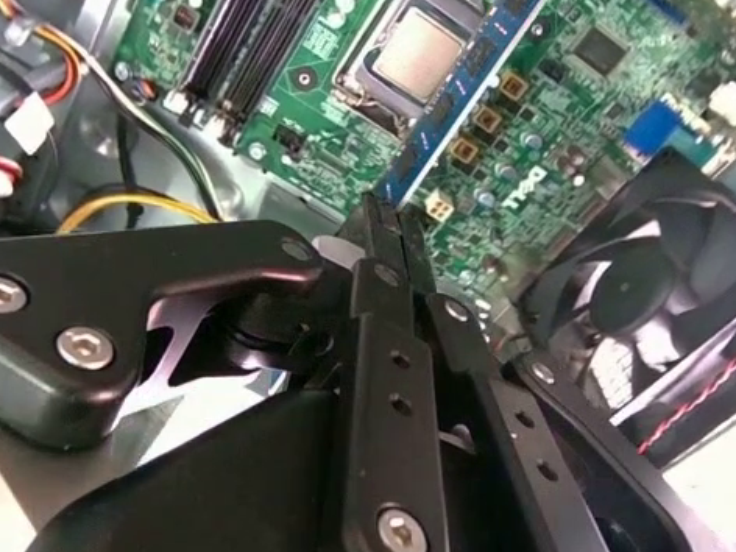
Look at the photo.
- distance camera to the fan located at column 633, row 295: 22.8 cm
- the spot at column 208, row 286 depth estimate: 9.8 cm
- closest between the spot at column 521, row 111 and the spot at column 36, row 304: the spot at column 36, row 304
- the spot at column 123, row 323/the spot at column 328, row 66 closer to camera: the spot at column 123, row 323
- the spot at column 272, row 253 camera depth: 11.3 cm
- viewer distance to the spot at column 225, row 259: 10.4 cm
